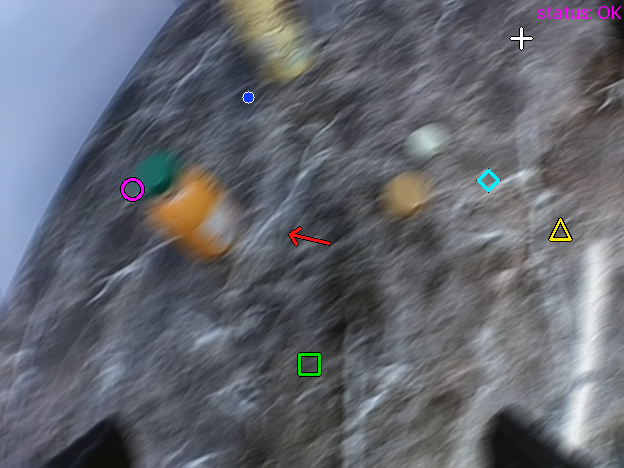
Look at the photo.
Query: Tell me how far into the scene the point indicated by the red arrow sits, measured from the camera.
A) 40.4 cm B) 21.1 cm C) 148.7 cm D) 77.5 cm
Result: A) 40.4 cm
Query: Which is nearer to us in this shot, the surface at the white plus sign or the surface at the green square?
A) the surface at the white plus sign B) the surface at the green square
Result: B) the surface at the green square
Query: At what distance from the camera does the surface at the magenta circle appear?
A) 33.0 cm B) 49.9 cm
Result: B) 49.9 cm
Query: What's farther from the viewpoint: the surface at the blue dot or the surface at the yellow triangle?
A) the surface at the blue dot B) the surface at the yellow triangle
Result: A) the surface at the blue dot
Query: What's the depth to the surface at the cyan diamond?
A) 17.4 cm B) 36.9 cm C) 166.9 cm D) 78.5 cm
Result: B) 36.9 cm
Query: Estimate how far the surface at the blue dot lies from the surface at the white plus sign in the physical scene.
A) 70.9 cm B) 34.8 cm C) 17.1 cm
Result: B) 34.8 cm
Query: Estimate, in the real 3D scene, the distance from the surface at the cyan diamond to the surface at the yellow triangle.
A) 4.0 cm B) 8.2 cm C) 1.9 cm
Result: B) 8.2 cm
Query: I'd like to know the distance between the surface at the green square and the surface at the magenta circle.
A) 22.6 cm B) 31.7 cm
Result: B) 31.7 cm
